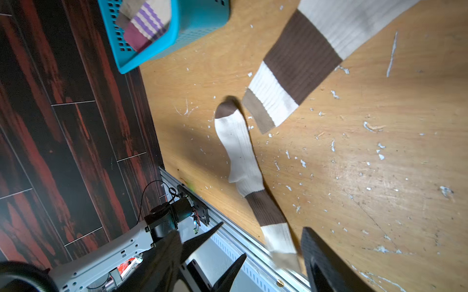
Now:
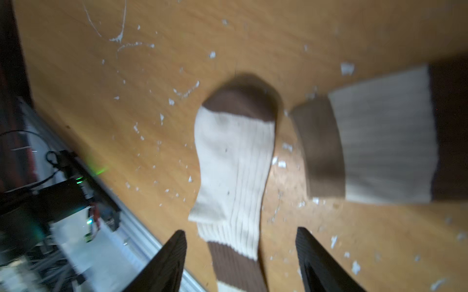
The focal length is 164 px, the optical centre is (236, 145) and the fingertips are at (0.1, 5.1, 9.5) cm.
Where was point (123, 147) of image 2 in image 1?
[199, 164]
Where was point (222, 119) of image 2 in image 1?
[223, 120]
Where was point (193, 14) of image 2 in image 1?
[205, 86]
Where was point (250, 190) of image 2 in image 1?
[246, 148]
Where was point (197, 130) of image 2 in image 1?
[217, 131]
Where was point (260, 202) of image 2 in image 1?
[253, 153]
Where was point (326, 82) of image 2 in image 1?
[247, 83]
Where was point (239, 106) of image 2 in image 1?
[225, 110]
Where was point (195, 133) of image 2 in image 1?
[217, 133]
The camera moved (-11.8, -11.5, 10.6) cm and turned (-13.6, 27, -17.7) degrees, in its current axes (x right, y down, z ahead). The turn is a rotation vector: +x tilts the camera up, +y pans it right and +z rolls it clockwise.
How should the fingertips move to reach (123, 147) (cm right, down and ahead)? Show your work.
Match in image 1: (199, 164)
Lens distortion: small
With the camera's turn undone = (199, 164) rotated by (13.6, -27, 17.7) degrees = (101, 94)
Shift in y = 94 - 147 = -53 px
Pixels from centre = 94 - 145 = -51 px
Depth = (focal length × move down - pixels from centre × move ahead) / shift = (164 × (-11.5) - (-51) × 10.6) / (-53) = (-1886 - (-540.6)) / (-53) = -1345.4 / (-53) = 25.4 cm
Right of the camera = (x - centre x) × depth / focal length = (123 - 236) × 25.4 / 164 = -17.5 cm
Down from the camera = (y - centre y) × depth / focal length = (147 - 145) × 25.4 / 164 = 0.3 cm
From the fingertips = (right, down, depth) - fingertips = (-17.5, 0.3, 25.4) - (0.1, 5.1, 9.5) = (-17.6, -4.8, 15.9) cm
If I closed now, would that point be between the fingertips? no
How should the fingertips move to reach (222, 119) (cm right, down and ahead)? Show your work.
Match in image 1: (223, 120)
Lens distortion: small
With the camera's turn undone = (223, 120) rotated by (13.6, -27, 17.7) degrees = (150, 53)
Shift in x = 150 - 222 = -72 px
Pixels from centre = 150 - 236 = -86 px
Depth = (focal length × move right - pixels from centre × move ahead) / shift = (164 × (-11.8) - (-86) × 10.6) / (-72) = (-1935.2 - (-911.6)) / (-72) = -1023.6 / (-72) = 14.2 cm
Right of the camera ≈ -1.2 cm
Down from the camera ≈ -2.1 cm
From the fingertips = (right, down, depth) - fingertips = (-1.2, -2.1, 14.2) - (0.1, 5.1, 9.5) = (-1.3, -7.2, 4.7) cm
If I closed now, would that point be between the fingertips? no
